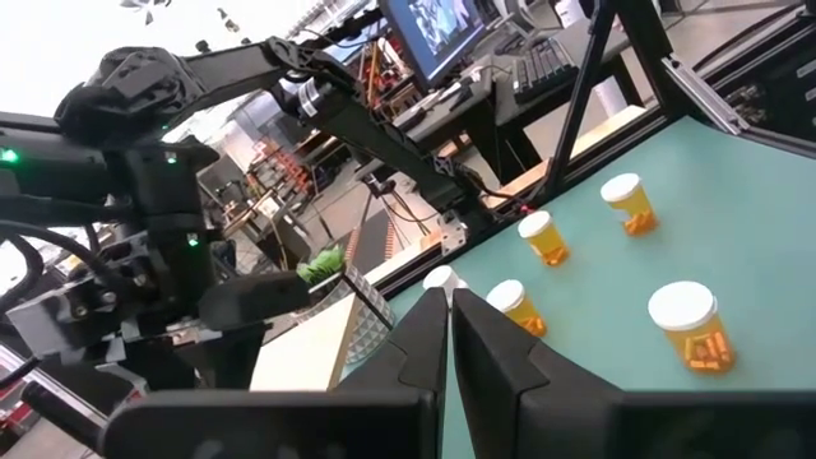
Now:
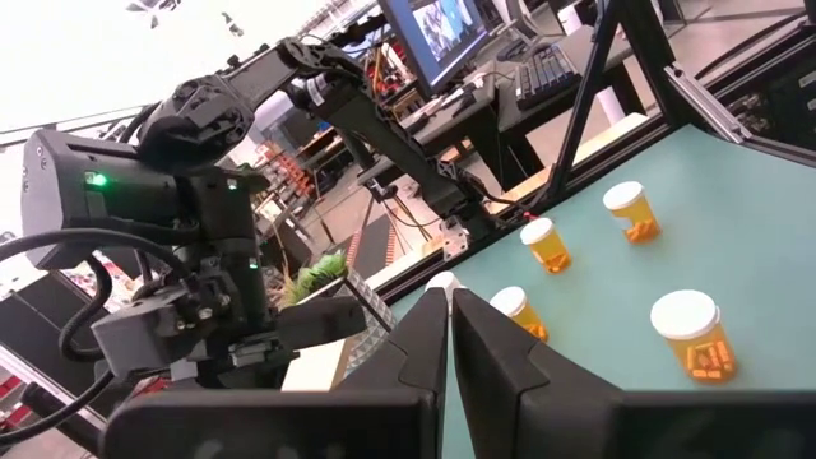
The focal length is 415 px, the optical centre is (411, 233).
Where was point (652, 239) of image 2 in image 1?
[650, 230]
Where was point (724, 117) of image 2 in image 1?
[722, 109]
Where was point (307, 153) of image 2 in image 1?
[305, 149]
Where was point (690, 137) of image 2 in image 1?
[687, 128]
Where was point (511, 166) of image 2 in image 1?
[509, 160]
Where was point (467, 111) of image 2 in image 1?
[464, 105]
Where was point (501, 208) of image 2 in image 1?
[499, 202]
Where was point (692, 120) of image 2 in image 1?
[690, 112]
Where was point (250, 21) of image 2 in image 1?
[246, 16]
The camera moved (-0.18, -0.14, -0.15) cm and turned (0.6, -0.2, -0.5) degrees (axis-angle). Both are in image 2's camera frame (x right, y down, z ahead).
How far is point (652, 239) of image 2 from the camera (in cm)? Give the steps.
In image 1: (650, 230)
Lens distortion: small
Corrected for the turn = (650, 230) rotated by (-0.6, 0.2, 0.5) degrees = (652, 236)
Disparity in y = 236 − 239 = -3 px, too small to triangulate
Depth by eye ≈ 49.6 cm
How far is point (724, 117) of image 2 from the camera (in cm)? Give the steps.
In image 1: (722, 109)
Lens distortion: small
Corrected for the turn = (722, 109) rotated by (-0.6, 0.2, 0.5) degrees = (724, 116)
Disparity in y = 116 − 117 = -1 px, too small to triangulate
Depth by eye ≈ 55.1 cm
